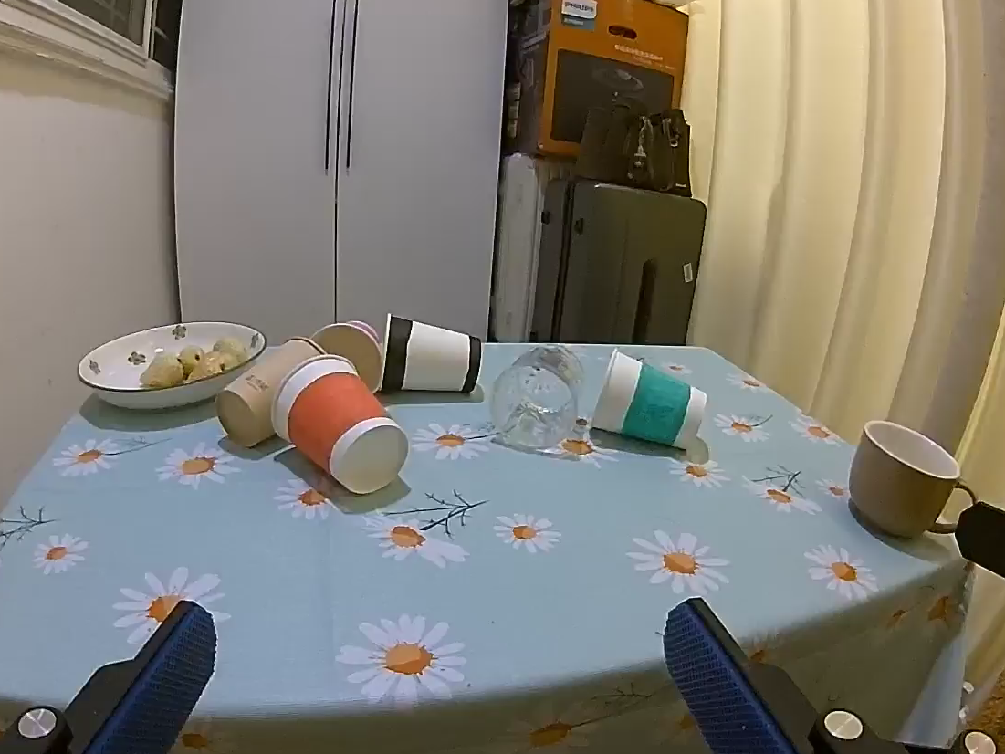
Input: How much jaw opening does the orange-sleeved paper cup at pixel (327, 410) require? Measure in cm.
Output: 6.3
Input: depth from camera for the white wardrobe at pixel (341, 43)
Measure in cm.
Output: 132.7
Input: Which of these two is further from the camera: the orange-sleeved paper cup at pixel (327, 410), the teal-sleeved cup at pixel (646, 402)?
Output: teal-sleeved cup
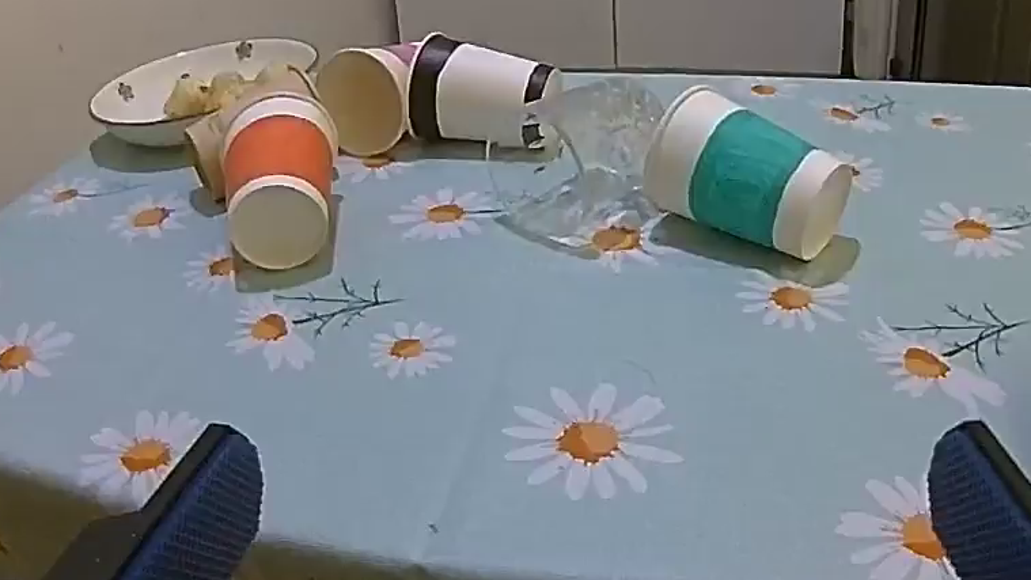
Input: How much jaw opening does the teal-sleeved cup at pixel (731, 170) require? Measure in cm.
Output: 6.1
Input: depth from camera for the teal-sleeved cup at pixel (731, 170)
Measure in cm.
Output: 41.0
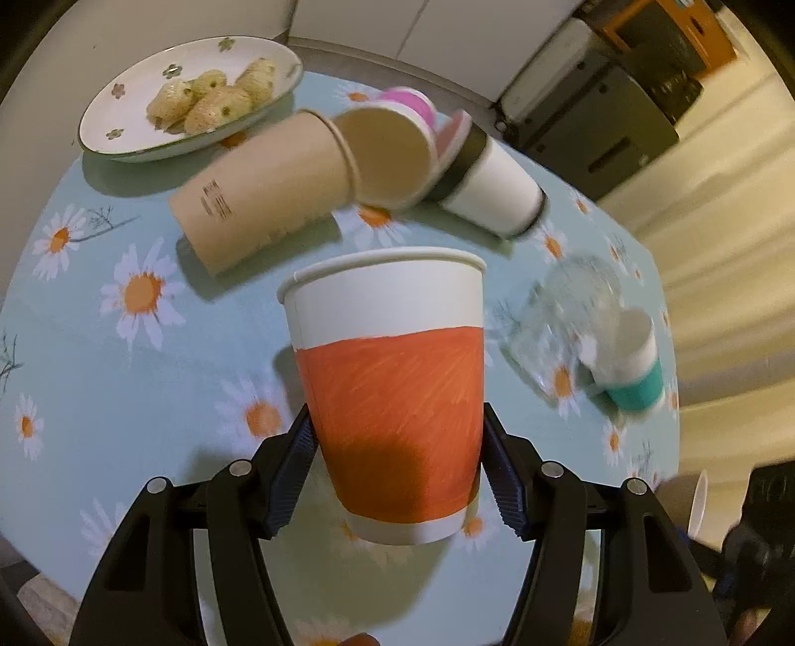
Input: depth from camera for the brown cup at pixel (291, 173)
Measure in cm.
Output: 12.3
